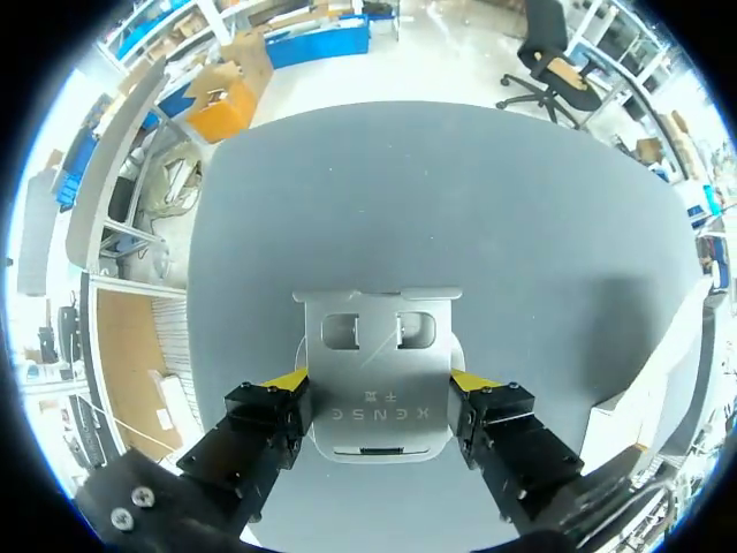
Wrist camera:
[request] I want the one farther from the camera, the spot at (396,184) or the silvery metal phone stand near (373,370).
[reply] The spot at (396,184).
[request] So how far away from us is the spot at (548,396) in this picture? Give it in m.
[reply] 0.198 meters.
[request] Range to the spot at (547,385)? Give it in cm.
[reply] 20.0 centimeters.
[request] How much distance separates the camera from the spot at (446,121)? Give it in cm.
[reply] 23.9 centimeters.
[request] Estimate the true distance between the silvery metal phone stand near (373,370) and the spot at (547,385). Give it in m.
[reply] 0.222 meters.
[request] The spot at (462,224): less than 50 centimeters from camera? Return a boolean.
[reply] True
